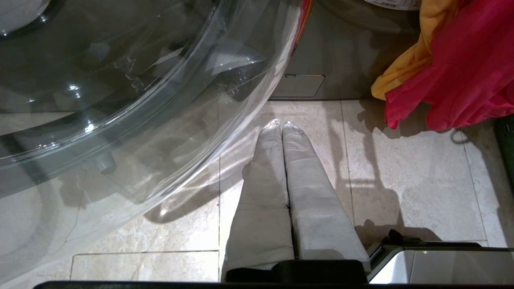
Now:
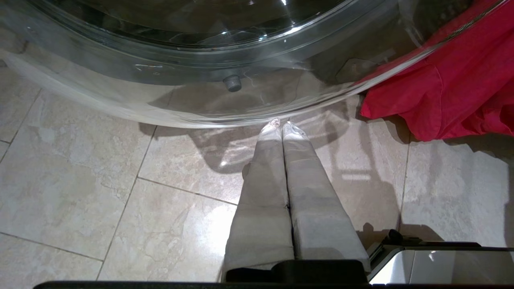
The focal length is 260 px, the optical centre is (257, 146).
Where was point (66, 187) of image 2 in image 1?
out of view
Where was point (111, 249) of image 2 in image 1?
out of view
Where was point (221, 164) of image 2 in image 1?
[161, 214]
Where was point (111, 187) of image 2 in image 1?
[47, 274]
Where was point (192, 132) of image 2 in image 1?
[122, 189]
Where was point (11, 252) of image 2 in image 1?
out of view
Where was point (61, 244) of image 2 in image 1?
out of view
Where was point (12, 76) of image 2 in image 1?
out of view
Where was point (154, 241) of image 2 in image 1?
out of view
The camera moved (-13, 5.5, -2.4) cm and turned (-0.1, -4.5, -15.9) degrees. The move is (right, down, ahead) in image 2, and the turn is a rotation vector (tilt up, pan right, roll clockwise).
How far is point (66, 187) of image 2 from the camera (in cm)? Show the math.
In image 1: out of view, so can't triangulate
Estimated depth ~ 64.7 cm
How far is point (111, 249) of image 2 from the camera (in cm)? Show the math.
In image 1: out of view, so can't triangulate
Estimated depth ~ 61.7 cm
